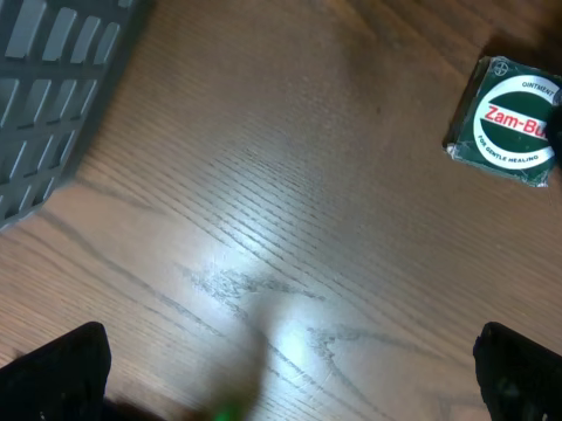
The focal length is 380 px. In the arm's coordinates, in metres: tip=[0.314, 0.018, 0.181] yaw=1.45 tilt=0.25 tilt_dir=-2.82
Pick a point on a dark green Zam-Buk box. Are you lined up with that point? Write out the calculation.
Dark green Zam-Buk box: at (498, 140)
Spot straight below the gripper: (315, 196)
Error right in the picture ≈ 0.113 m
Error up in the picture ≈ 0.044 m
Picture right, in the arm's axes = (cos(yaw), sin(yaw)) = (cos(1.45), sin(1.45)) = (0.121, 0.993)
Picture up, in the arm's axes = (-sin(yaw), cos(yaw)) = (-0.993, 0.121)
Move = error right · picture right + error up · picture up = 0.113 · (0.121, 0.993) + 0.044 · (-0.993, 0.121) = (-0.030, 0.118) m
Target = tip + move = (0.314, 0.018) + (-0.030, 0.118) = (0.284, 0.136) m
Length of the move = √((-0.030)² + 0.118²) = 0.122 m
Lined up (within 0.02 m)? 0.122 ≥ 0.02, so no
